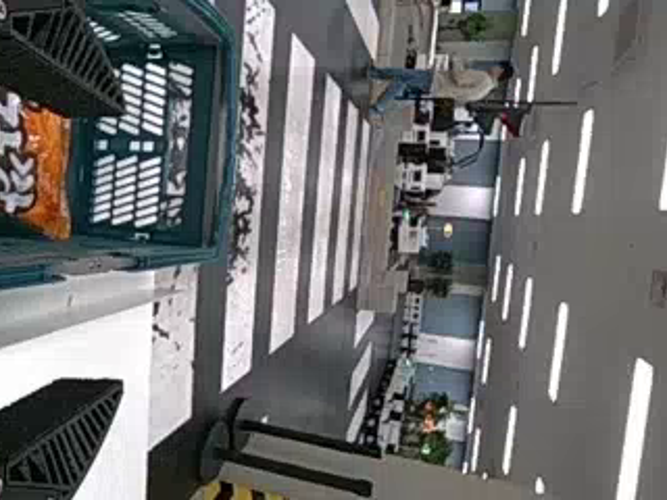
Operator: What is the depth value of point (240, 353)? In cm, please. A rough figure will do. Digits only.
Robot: 274
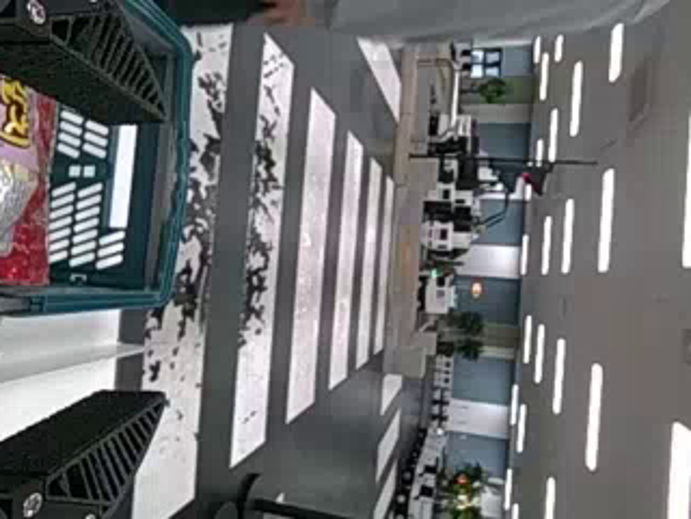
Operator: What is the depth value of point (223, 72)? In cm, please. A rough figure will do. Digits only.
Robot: 208
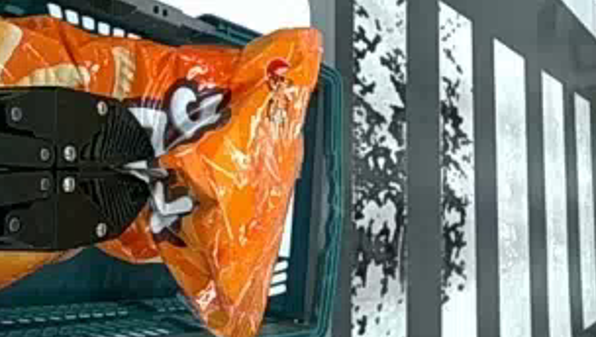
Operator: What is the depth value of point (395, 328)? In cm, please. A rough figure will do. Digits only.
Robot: 192
